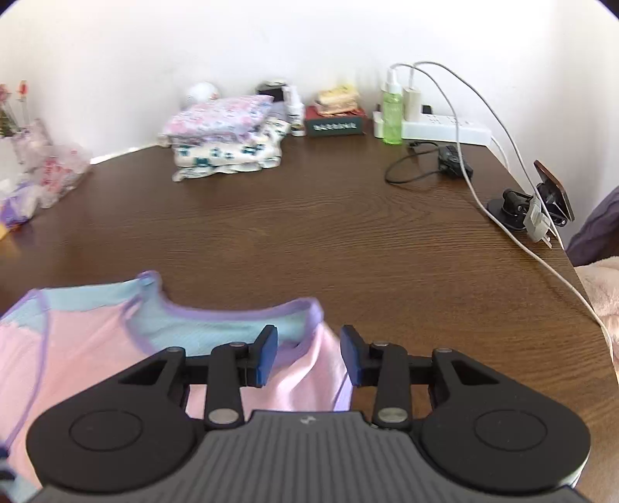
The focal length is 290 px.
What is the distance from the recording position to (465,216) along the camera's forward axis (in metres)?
0.289

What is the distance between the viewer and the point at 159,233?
0.330 metres

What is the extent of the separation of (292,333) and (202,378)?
124 mm

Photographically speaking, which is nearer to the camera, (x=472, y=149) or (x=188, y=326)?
(x=188, y=326)

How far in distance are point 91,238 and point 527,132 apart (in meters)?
0.879

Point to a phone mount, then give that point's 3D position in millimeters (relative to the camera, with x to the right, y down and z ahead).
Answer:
(515,205), at (228, -63, 258)

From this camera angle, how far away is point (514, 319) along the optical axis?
0.636ft

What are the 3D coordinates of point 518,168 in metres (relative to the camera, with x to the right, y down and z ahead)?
(0.496, -0.221, 0.529)

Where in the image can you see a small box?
(334, 123)

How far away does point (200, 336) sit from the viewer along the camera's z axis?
0.215m

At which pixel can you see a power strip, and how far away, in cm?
(444, 129), 41.6 cm

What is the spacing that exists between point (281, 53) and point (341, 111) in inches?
6.89

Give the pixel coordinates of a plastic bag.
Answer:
[50,174]

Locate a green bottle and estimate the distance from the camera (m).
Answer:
[392,116], 0.407 m

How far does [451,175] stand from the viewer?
351mm

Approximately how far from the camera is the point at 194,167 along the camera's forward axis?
0.415m

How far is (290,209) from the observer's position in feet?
1.073

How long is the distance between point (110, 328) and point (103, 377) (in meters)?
0.052

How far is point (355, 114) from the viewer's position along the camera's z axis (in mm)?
464

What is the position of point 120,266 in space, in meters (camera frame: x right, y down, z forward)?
(-0.230, 0.005, 0.297)

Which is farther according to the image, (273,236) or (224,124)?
(224,124)

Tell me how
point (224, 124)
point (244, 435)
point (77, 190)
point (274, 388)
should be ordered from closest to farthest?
point (244, 435) → point (274, 388) → point (224, 124) → point (77, 190)
